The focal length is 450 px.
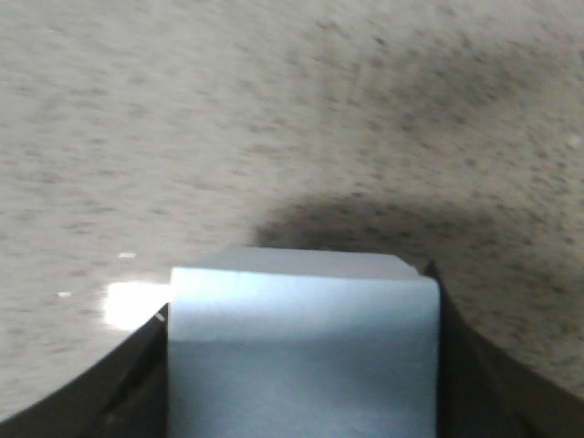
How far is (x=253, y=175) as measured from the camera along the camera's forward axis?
0.171 m

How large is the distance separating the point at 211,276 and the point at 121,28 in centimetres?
12.4

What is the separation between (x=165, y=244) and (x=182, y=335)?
82 mm

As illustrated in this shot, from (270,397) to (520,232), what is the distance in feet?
0.368

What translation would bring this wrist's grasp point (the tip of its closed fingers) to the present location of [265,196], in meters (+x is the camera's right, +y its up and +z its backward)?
(-0.012, 0.036, -0.054)

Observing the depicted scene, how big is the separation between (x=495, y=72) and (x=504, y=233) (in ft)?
0.188

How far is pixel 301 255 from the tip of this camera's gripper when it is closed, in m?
0.026

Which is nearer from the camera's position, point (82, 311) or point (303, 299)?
point (303, 299)

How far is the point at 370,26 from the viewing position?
0.166 metres

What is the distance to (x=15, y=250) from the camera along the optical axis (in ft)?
0.587

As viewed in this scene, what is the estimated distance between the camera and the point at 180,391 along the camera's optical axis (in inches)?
3.78

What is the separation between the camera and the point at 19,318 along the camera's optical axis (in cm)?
17.9

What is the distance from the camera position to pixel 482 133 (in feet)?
0.533

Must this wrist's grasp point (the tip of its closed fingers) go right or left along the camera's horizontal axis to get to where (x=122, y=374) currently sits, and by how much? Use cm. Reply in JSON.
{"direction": "left", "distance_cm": 3.2}

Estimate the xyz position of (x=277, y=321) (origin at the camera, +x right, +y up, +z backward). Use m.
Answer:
(-0.002, -0.024, -0.097)

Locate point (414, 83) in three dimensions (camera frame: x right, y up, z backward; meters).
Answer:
(0.046, 0.046, -0.165)

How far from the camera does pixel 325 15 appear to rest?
0.168 metres

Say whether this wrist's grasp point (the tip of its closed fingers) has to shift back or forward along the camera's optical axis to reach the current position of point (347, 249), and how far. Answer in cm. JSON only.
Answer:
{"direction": "forward", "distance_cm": 5.1}

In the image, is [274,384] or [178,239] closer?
[274,384]

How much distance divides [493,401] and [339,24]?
0.138m

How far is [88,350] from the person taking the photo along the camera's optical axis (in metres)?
0.176

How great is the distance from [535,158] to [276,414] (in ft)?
0.415

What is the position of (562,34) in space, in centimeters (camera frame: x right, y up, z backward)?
(9.6, 6.1, -16.0)

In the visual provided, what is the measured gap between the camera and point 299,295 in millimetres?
97

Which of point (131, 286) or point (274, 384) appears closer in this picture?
point (274, 384)
